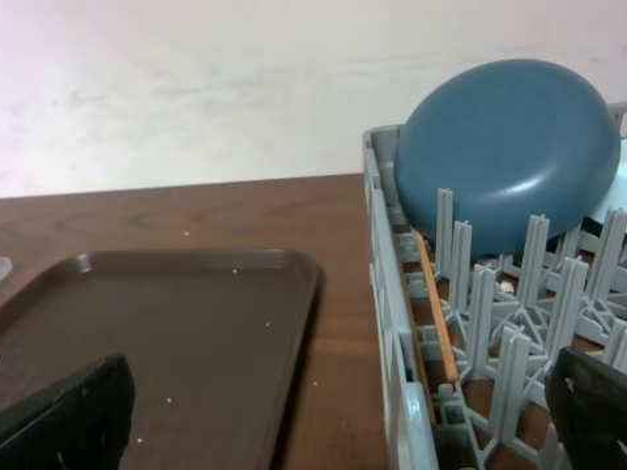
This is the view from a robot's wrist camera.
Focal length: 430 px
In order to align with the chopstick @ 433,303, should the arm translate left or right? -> I'd say right.
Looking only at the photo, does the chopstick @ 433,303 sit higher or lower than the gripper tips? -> The chopstick @ 433,303 is higher in the photo.
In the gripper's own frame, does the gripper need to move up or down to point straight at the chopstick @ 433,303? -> The gripper should go down.
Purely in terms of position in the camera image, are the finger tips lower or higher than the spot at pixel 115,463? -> In the camera image, the finger tips appear higher than the spot at pixel 115,463.
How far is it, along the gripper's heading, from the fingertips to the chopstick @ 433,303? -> 20.6 centimetres in the pointing direction.
